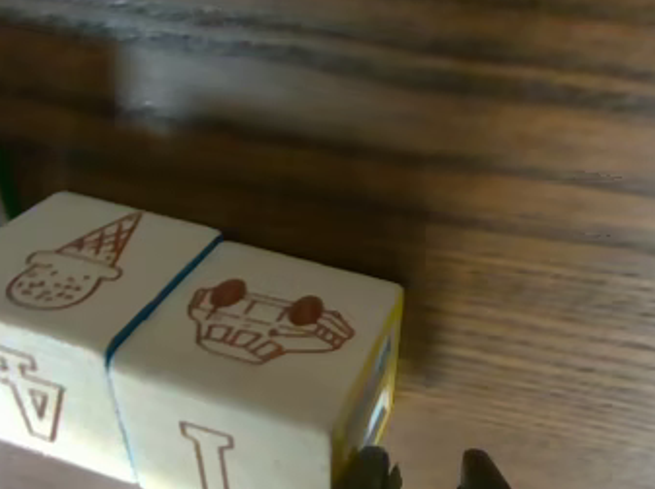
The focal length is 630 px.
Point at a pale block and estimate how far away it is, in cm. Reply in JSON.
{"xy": [30, 305], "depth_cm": 8.4}
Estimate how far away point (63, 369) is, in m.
0.08
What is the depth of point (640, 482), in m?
0.11
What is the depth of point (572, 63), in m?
0.07
